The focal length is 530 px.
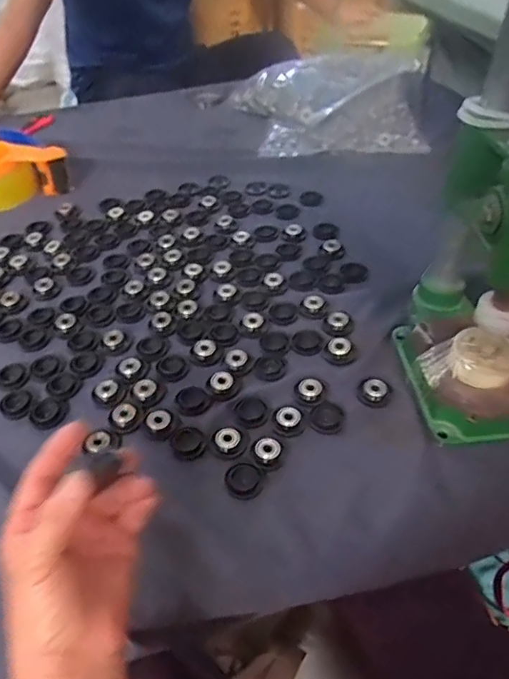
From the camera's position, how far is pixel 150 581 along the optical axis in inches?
15.14

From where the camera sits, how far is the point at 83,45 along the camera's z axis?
4.256 ft

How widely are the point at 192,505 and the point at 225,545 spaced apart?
0.041 meters

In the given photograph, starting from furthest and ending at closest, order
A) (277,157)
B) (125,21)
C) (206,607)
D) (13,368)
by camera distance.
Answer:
1. (125,21)
2. (277,157)
3. (13,368)
4. (206,607)

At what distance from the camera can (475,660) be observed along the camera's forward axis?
47.4cm

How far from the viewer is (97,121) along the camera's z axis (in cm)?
91.6

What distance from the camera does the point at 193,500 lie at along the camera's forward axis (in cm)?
42.6

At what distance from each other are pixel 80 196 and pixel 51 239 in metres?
0.114

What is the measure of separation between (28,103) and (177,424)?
229.8 centimetres

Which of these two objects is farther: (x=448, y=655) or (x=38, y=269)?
(x=38, y=269)

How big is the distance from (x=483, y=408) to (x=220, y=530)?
0.250 metres

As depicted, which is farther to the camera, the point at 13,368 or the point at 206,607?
the point at 13,368

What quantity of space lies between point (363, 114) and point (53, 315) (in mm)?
590

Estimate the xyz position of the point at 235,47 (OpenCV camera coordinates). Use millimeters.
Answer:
(-47, -694, 1283)

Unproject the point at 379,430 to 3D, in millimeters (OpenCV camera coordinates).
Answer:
(113, 83, 483)

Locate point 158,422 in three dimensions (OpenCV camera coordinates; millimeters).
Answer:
(-89, 77, 486)

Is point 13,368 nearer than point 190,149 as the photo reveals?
Yes

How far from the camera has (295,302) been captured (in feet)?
1.985

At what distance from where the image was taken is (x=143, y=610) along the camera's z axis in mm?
375

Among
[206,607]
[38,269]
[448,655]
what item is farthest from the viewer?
[38,269]

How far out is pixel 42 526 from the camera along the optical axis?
0.907ft

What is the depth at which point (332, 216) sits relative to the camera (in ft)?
2.459

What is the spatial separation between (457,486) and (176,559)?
0.233 meters
